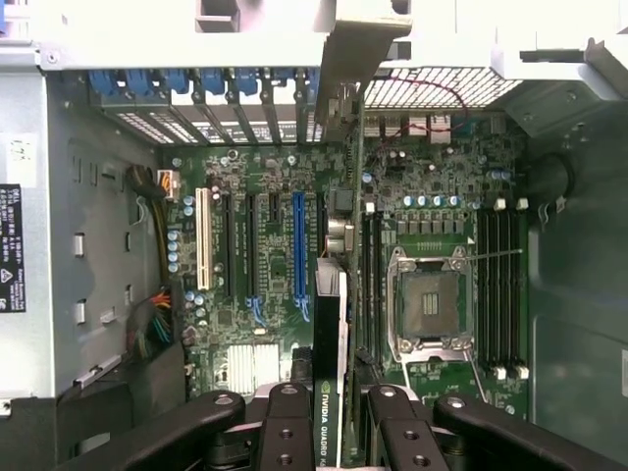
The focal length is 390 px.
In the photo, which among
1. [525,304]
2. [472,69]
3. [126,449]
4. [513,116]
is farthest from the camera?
[525,304]

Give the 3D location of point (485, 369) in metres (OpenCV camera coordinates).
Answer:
(0.152, 0.115, 0.339)

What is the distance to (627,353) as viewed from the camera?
0.24m

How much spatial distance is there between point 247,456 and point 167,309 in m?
0.24

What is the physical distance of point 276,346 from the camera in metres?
0.34

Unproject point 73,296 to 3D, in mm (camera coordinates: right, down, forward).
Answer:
(-133, 32, 212)

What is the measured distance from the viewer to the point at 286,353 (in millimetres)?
340

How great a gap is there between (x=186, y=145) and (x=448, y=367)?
1.000 ft

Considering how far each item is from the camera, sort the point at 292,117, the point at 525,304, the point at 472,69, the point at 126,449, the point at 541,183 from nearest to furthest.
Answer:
the point at 126,449 → the point at 472,69 → the point at 292,117 → the point at 541,183 → the point at 525,304

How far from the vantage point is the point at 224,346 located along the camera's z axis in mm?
340

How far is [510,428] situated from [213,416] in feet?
0.23

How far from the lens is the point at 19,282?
0.632ft

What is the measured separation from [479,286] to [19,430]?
0.34 m

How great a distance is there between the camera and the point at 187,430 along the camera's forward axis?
0.09m

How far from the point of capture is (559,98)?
242 mm

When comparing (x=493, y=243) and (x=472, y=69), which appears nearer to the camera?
(x=472, y=69)

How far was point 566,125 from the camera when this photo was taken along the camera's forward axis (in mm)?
262

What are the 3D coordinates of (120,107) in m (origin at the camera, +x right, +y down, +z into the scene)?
(-0.117, -0.080, 0.232)

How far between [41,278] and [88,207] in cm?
5.3

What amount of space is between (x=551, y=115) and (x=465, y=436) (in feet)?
0.81

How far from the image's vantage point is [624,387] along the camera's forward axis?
24.5 cm

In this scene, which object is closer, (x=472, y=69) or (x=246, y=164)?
(x=472, y=69)

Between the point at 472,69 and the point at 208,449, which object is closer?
the point at 208,449
